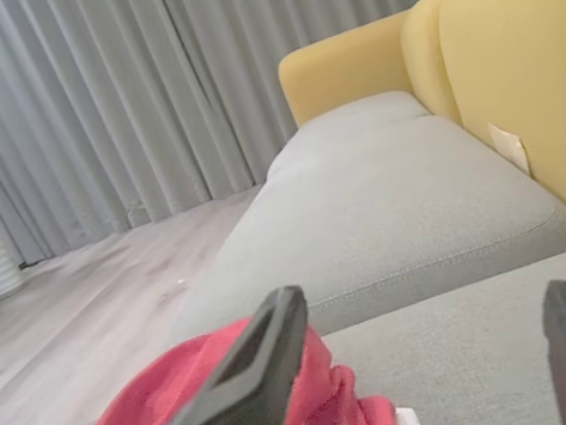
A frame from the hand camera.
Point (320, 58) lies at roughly 2.89 metres from the camera.
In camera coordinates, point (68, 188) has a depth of 4.13 metres.
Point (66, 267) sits 3.64 metres from the camera.
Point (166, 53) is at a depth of 3.85 metres.
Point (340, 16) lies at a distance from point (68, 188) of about 2.02 metres.
